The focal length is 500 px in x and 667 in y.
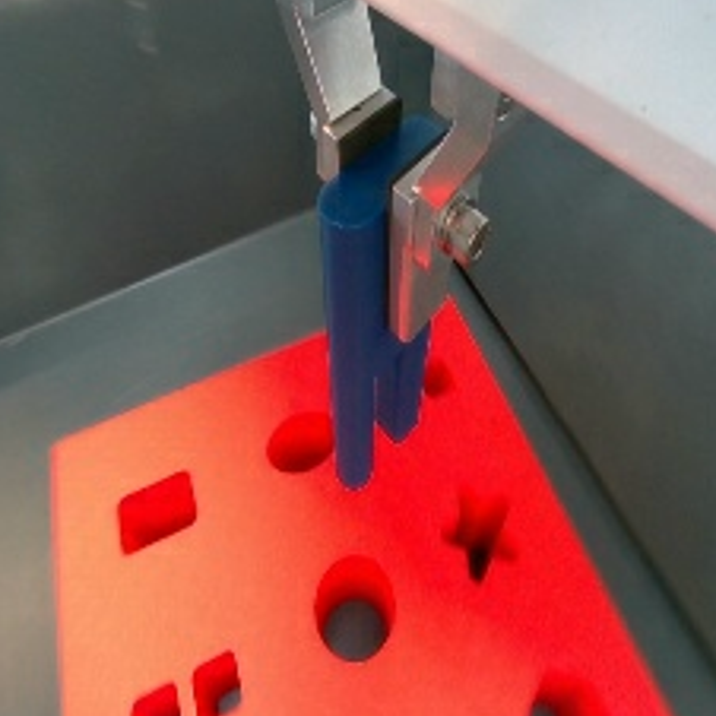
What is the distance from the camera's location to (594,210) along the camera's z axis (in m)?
0.315

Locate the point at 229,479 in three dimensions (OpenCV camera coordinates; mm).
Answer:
(-64, 46, 245)

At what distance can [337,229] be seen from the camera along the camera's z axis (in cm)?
12.0

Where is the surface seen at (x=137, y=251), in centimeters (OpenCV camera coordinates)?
(-16.1, -5.8, 36.4)

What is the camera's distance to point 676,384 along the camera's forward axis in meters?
0.274

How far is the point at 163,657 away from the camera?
207mm

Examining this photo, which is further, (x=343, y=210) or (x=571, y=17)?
(x=343, y=210)

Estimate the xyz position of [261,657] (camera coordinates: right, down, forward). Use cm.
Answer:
(-4.1, 9.6, 20.7)

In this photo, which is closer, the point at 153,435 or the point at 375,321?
the point at 375,321

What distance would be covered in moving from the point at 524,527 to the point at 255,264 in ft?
0.811

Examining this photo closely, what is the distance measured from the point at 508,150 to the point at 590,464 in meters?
0.176

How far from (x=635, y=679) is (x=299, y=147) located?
33.4cm

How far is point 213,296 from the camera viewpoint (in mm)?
369

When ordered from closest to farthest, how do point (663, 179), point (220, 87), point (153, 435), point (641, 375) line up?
point (663, 179) → point (153, 435) → point (641, 375) → point (220, 87)

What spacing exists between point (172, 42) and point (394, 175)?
0.261 meters

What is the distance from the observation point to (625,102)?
2.54 inches

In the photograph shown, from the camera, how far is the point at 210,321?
14.07 inches

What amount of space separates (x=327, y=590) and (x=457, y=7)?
20.6cm

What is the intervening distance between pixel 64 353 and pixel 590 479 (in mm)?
355

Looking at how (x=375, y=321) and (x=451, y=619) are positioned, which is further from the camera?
(x=451, y=619)

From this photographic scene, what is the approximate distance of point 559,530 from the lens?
0.236 m

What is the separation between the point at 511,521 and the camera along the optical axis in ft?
0.780

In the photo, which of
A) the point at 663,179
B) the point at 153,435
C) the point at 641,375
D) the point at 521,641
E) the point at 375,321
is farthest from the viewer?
the point at 641,375
